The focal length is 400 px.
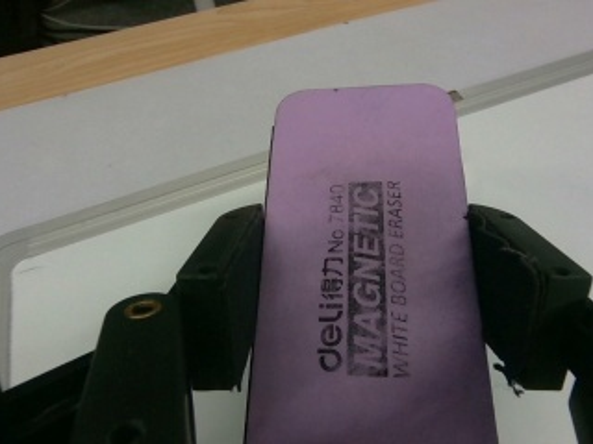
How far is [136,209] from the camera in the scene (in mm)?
203

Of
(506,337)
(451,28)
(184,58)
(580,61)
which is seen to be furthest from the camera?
(184,58)

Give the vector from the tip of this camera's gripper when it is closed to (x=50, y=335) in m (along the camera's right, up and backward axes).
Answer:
(-0.119, -0.040, -0.061)

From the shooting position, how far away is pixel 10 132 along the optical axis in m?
0.258

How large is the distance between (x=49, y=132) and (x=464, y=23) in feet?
0.934

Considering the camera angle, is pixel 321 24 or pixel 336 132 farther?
pixel 321 24

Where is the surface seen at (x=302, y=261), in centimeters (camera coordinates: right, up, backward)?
(0.2, -0.9, -8.7)

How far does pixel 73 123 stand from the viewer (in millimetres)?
258

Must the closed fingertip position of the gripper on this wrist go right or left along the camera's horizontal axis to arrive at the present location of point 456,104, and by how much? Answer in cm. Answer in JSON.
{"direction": "right", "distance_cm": 7.3}

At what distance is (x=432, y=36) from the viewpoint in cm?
27.4

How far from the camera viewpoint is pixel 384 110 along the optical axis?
0.328ft

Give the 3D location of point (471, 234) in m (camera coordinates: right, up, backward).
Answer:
(0.038, -0.003, -0.084)

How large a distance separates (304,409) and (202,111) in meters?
0.213

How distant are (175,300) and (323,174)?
0.148 feet

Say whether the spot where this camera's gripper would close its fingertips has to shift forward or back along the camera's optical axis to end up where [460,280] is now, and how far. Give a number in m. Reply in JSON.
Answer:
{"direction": "back", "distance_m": 0.031}

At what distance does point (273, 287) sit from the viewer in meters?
0.086

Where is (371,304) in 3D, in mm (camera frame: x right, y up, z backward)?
(15, -17, -81)

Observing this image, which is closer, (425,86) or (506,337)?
(506,337)

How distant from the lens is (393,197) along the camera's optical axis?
3.57 inches

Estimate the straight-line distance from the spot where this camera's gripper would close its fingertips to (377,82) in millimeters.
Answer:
172

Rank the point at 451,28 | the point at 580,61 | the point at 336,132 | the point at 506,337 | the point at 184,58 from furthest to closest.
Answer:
the point at 184,58 → the point at 451,28 → the point at 580,61 → the point at 336,132 → the point at 506,337

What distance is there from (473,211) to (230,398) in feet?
0.376

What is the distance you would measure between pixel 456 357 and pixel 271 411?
0.037 m

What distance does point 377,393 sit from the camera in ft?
0.243

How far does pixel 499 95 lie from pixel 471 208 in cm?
17.0

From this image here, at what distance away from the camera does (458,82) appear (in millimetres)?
244

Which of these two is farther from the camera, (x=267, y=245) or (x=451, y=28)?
(x=451, y=28)
